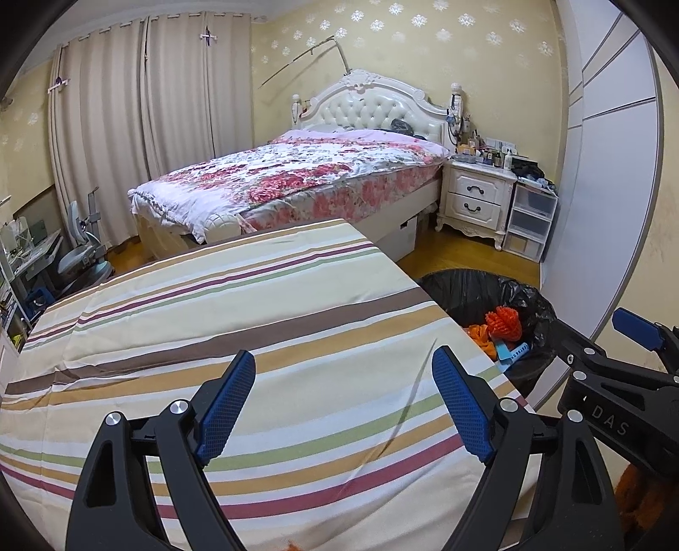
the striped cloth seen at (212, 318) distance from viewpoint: 28.5 cm
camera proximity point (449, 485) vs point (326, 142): Point (449, 485)
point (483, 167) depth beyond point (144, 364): 128.6 cm
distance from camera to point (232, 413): 8.0 cm
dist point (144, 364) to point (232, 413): 23.7 cm
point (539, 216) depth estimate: 137.2 cm
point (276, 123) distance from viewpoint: 280.2 cm
